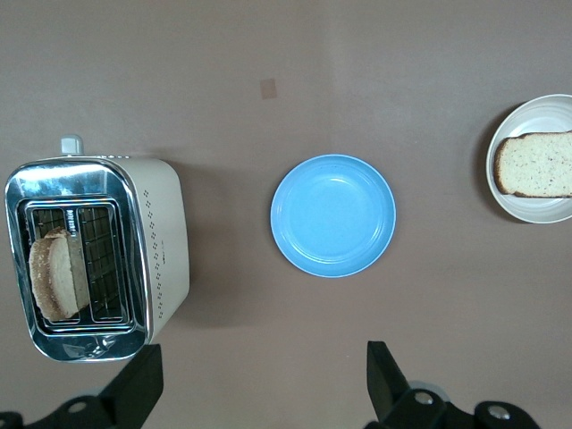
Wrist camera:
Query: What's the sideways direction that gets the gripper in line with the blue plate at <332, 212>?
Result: right
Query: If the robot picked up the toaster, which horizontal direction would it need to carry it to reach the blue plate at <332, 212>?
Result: right
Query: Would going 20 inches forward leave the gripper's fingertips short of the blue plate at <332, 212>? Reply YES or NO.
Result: NO
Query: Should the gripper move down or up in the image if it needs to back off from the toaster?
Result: down
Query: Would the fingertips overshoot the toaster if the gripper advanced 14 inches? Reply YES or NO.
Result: YES
